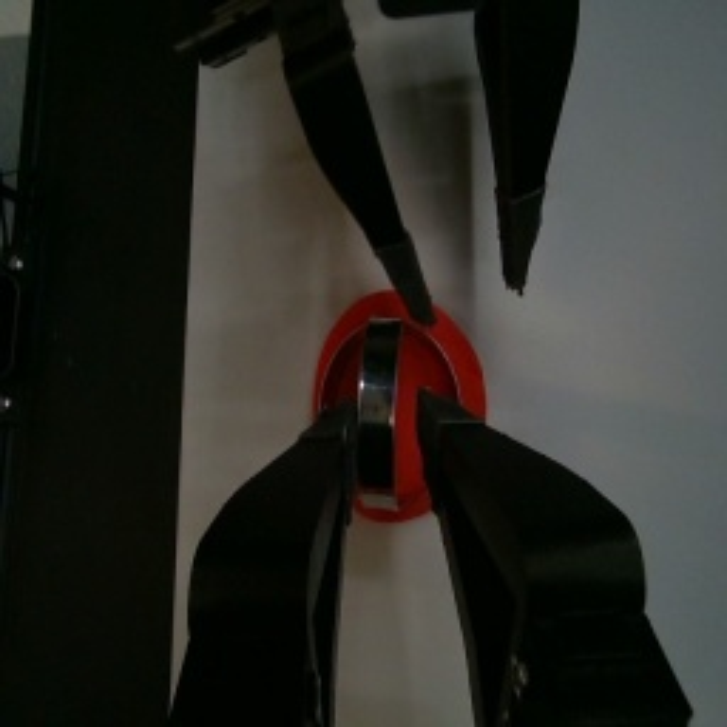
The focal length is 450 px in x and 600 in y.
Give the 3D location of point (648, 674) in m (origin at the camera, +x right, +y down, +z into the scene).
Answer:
(0.042, 0.034, 0.065)

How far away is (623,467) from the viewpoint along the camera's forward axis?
0.20 m

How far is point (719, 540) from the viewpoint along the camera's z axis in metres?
0.19

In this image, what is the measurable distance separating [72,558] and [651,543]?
0.28m

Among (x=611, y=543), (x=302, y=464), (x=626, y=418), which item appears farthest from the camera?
(x=626, y=418)

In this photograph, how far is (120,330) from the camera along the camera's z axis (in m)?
0.24

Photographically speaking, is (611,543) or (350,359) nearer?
(611,543)

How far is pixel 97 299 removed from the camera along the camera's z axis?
24.2cm

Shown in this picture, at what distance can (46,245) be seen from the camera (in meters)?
0.25

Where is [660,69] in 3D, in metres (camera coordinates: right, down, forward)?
(0.142, -0.105, 0.210)

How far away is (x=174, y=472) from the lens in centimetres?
22.6

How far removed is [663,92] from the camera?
20.9cm

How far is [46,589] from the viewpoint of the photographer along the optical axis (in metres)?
0.23

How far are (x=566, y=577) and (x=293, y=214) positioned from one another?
0.631 feet

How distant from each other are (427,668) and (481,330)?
119 mm

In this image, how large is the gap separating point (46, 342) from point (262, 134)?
0.15 meters

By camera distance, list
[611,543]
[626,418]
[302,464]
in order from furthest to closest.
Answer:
[626,418] → [302,464] → [611,543]

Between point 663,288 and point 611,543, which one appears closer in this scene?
point 611,543

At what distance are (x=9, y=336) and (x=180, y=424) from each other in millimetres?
111

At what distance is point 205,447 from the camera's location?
22.5 centimetres

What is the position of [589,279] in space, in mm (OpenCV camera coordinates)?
(105, -29, 206)

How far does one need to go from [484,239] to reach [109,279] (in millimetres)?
200
